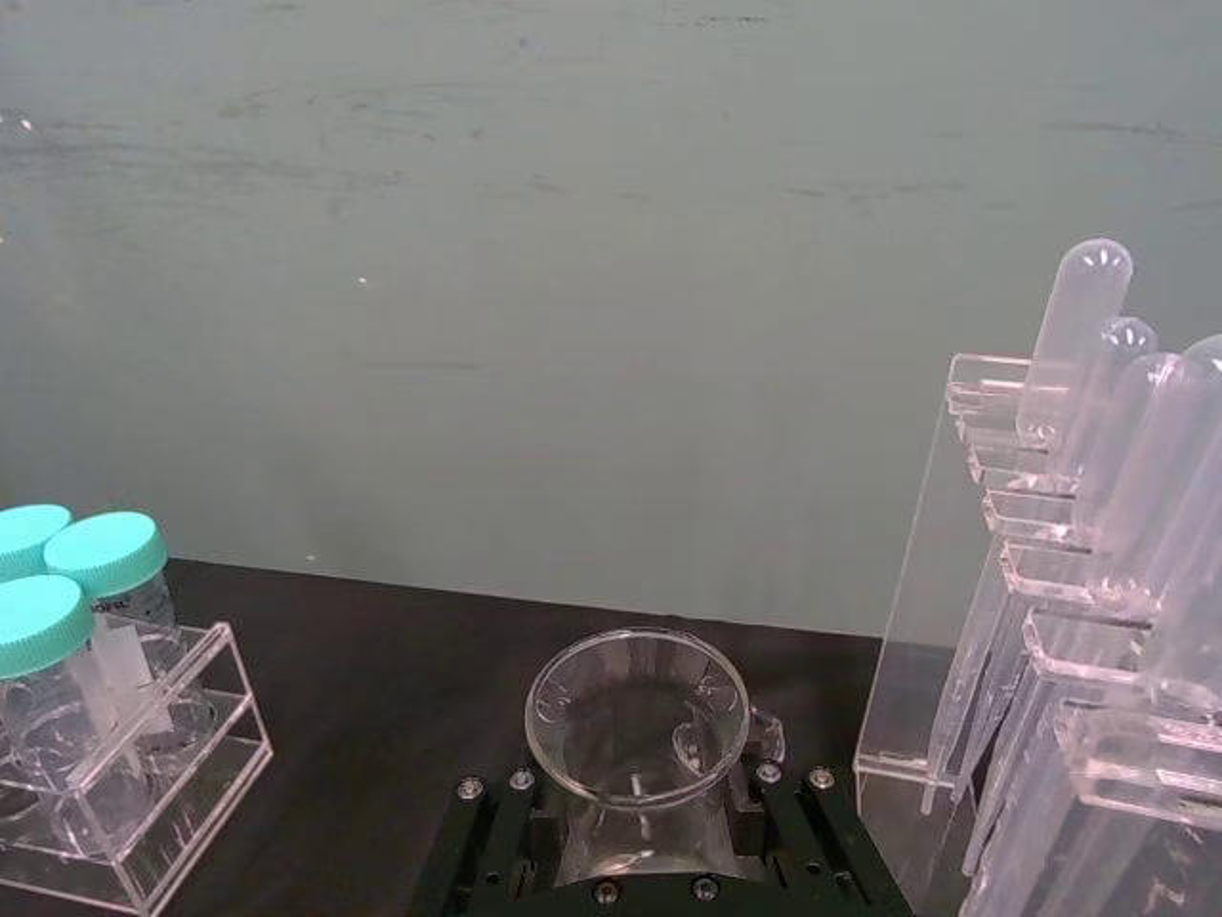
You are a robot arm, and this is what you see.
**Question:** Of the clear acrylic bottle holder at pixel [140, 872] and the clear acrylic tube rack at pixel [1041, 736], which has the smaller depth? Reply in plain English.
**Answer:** The clear acrylic tube rack is closer to the camera.

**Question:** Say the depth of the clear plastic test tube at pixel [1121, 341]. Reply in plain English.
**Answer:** The camera is 15.8 centimetres from the clear plastic test tube at pixel [1121, 341].

